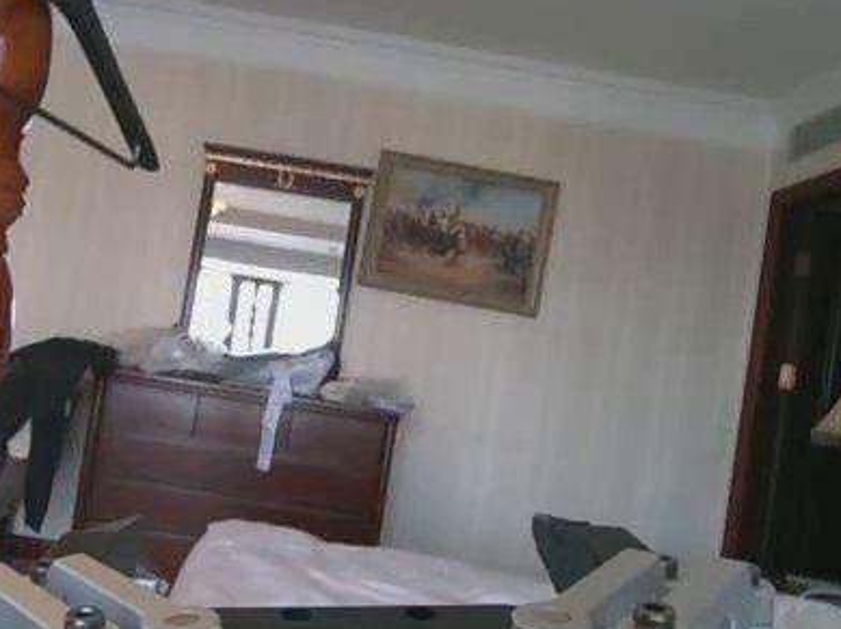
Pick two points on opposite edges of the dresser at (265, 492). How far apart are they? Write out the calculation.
Physical size ≈ 115.4 cm
Edges: (82, 464), (381, 510)
Apparent size = √((381 − 82)² + (510 − 464)²) = 303 px
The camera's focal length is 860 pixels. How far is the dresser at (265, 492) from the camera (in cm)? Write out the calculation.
Depth = focal length × physical size ÷ apparent size = 860 × 115.4 ÷ 303 = 327.5 cm
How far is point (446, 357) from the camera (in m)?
3.774
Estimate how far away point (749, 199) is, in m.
3.827
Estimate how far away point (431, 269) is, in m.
3.774
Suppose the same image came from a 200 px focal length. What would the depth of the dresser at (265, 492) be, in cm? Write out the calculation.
Depth = focal length × physical size ÷ apparent size = 200 × 115.4 ÷ 303 = 76.2 cm
